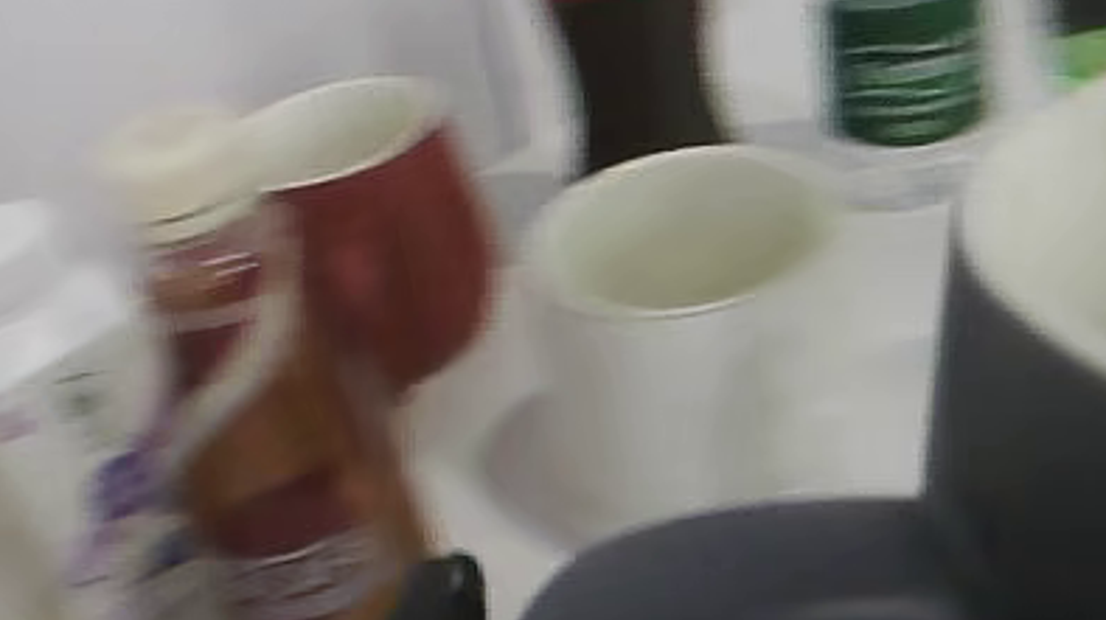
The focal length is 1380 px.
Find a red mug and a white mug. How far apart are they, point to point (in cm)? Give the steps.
Red mug: pixel (363, 158), depth ≈ 48.6 cm
White mug: pixel (683, 270), depth ≈ 38.8 cm
Difference across the image ≈ 10.7 cm
Depth difference = 48.6 - 38.8 = 9.8 cm
Distance = √(difference across the image² + depth difference²) = √(10.7² + 9.8²) = 14.5 cm
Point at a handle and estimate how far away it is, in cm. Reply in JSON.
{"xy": [675, 612], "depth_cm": 8.5}
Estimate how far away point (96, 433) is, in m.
0.374
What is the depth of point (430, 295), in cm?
46.9
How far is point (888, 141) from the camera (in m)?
0.484
